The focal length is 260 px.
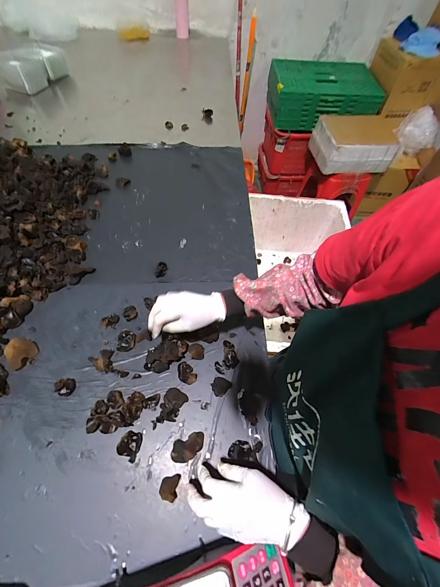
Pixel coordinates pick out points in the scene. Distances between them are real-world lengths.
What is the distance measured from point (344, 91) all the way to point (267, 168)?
1.919ft

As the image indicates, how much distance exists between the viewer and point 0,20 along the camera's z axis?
1.455 meters

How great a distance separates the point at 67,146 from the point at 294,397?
1071 mm

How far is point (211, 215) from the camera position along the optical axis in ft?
2.482

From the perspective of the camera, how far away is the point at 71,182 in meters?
0.784

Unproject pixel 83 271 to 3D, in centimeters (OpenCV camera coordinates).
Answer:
(-32.3, -5.2, 60.8)

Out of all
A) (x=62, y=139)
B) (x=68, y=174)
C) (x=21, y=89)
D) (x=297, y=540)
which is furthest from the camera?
(x=21, y=89)

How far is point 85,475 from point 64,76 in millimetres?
1532

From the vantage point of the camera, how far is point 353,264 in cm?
34.0

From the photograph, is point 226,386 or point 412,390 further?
point 226,386

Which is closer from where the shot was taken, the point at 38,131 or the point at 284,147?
the point at 38,131

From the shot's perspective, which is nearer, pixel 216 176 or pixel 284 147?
pixel 216 176

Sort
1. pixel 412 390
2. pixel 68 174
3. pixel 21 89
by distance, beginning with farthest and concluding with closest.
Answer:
pixel 21 89 > pixel 68 174 > pixel 412 390

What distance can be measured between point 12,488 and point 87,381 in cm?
18.6

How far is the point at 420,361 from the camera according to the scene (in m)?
0.216

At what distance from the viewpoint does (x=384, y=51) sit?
1.387 m

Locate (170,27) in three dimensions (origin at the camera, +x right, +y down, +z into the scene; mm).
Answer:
(-283, -1509, 1456)

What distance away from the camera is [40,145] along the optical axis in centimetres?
91.0

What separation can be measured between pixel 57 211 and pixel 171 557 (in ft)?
2.542

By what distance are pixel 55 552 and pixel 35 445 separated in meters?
0.158

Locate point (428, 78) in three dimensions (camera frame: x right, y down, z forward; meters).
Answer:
(1.090, -1.124, 1.342)

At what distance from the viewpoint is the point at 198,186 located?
0.799 meters

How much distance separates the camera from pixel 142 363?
20.85 inches
